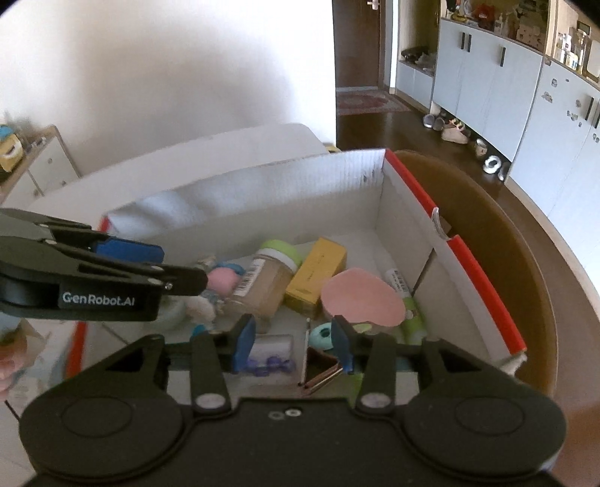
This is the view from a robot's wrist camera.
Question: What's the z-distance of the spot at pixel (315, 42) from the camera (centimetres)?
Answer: 85.1 cm from the camera.

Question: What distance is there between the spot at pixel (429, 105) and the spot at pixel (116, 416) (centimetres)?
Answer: The distance is about 257.8 cm.

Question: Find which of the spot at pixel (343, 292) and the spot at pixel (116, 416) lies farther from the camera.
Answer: The spot at pixel (343, 292), I'd say.

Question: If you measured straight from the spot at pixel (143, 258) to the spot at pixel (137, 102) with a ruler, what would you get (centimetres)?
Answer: ~105.4 cm

